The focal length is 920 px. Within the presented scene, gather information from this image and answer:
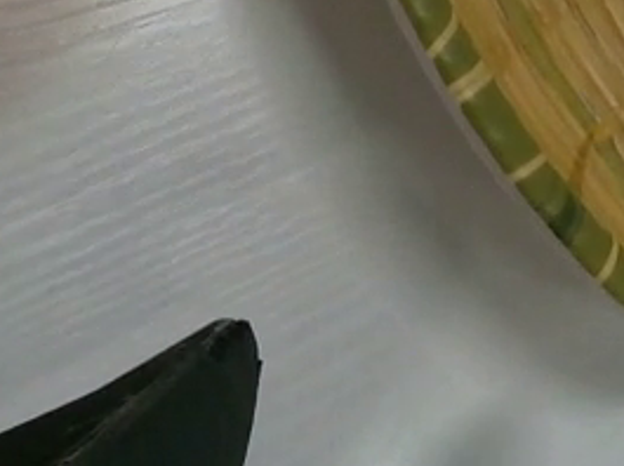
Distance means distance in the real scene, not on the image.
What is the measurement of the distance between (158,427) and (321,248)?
0.219 ft

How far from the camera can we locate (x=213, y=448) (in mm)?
132

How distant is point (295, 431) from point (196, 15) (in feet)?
0.25

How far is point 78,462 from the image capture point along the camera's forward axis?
3.71 inches

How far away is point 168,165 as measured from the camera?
164mm

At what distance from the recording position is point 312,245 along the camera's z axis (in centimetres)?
17.1

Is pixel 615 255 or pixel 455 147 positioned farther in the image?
pixel 455 147

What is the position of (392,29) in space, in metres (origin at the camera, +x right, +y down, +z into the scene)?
(0.016, -0.040, 0.180)

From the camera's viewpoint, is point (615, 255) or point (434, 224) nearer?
point (615, 255)

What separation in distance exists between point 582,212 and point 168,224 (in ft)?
0.23

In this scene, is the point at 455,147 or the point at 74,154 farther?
the point at 455,147

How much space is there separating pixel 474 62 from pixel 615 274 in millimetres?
44

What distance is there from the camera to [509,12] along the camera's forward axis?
0.18 metres

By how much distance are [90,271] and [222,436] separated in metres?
0.04

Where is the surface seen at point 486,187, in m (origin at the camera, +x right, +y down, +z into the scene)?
(0.036, -0.009, 0.186)

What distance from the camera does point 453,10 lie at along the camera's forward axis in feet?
0.50

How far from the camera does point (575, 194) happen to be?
15.6 centimetres

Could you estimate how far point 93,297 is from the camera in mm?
159

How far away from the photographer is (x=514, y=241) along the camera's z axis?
0.613ft

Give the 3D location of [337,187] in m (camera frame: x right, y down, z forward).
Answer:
(0.005, -0.009, 0.174)

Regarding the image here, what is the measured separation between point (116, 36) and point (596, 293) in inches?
4.27
